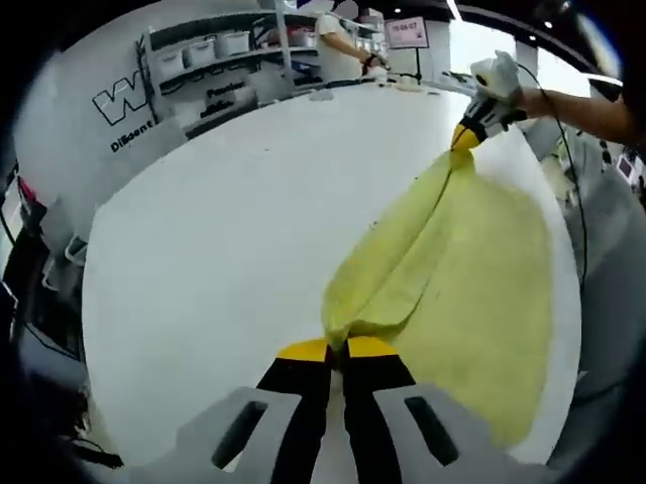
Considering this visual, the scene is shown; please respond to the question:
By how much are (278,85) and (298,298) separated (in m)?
2.391

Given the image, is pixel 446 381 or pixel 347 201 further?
pixel 347 201

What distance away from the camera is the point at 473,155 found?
1.113 ft

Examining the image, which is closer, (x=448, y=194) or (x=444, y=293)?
(x=444, y=293)

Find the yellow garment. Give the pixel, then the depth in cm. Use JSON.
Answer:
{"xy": [474, 262], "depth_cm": 16.2}

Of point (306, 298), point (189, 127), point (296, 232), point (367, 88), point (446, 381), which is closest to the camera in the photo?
point (446, 381)

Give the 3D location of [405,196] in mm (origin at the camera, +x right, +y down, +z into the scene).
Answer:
(94, -55, 243)

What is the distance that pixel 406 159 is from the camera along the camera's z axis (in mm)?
325

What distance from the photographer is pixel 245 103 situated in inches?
67.15

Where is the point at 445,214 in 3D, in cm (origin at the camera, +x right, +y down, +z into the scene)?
(12.9, -3.0, 20.8)

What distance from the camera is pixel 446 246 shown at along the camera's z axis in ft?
0.581

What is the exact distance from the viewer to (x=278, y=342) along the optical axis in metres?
0.148

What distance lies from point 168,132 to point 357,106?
0.825m

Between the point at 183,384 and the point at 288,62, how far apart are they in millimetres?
2708

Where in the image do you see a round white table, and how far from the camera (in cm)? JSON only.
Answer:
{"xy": [222, 222], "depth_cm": 25.6}

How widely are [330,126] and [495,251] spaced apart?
1.519 ft

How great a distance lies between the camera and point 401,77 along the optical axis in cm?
147.0

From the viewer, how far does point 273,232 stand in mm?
232

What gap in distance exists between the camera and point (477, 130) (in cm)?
23.5
